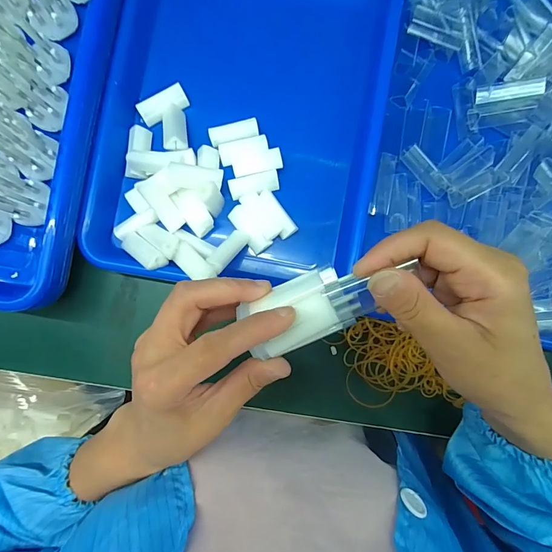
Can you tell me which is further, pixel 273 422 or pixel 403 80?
pixel 403 80

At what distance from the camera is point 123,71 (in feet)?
1.093

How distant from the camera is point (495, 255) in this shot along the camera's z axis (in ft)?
0.545

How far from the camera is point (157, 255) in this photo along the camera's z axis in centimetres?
30.6

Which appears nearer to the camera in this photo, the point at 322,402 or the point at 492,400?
the point at 492,400

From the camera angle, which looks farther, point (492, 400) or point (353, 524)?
point (353, 524)

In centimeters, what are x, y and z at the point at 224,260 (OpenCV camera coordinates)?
(-4.3, -1.2, 30.2)

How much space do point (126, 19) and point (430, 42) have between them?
0.282m

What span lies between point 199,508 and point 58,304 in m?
0.228

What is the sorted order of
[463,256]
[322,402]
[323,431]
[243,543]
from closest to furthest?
[463,256] < [243,543] < [323,431] < [322,402]

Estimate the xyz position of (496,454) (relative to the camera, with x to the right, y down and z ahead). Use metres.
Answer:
(0.146, 0.118, 0.224)

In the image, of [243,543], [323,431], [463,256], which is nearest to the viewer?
[463,256]

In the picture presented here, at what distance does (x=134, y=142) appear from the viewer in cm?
33.6

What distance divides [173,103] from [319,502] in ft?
1.143

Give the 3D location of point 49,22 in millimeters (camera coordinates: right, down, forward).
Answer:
(-193, -217, 320)

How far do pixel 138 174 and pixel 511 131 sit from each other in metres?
0.348

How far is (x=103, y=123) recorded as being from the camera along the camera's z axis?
1.063 feet

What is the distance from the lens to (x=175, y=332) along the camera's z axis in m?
0.193

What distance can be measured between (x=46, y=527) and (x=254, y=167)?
12.69 inches

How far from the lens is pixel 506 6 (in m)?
0.330

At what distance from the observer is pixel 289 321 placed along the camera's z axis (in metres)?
0.186

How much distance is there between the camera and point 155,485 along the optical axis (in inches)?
8.67

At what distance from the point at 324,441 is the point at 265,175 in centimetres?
23.8
